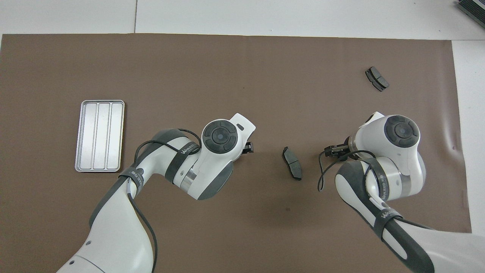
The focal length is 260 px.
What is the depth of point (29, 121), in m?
0.887
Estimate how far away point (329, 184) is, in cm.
85.9
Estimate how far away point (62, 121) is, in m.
0.882
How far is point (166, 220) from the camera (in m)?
0.843
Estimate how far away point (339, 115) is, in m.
0.893
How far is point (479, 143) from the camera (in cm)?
88.6
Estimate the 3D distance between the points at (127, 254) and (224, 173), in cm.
23.5
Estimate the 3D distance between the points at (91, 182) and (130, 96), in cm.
31.1
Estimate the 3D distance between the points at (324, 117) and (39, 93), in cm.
98.6
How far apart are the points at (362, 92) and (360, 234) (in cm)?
47.3
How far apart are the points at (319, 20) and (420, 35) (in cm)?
36.6
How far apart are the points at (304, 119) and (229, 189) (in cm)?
34.5
